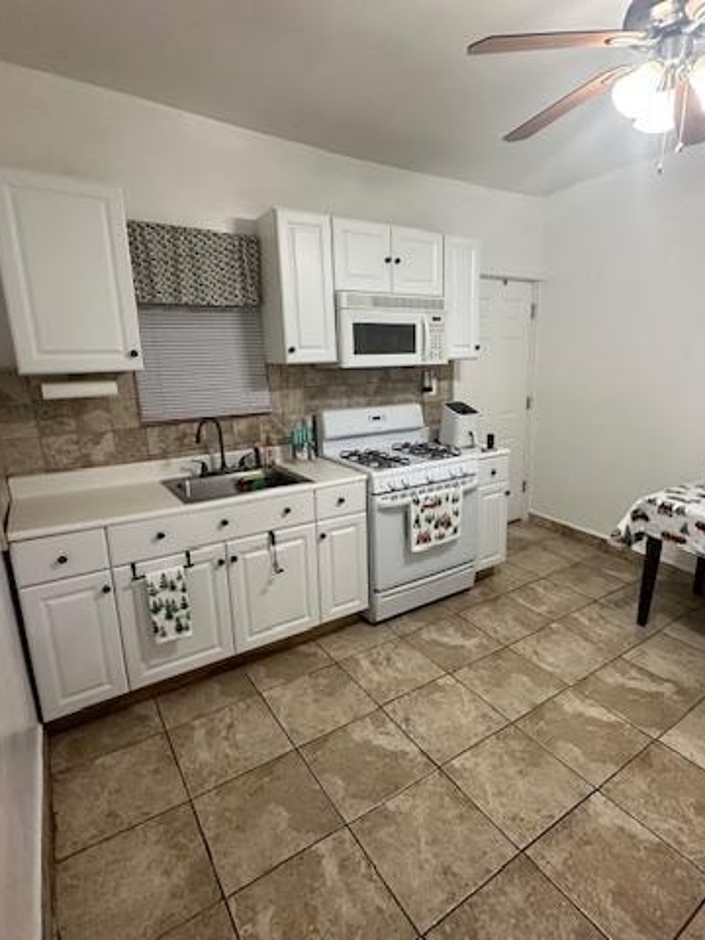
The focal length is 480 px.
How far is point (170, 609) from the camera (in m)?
2.043
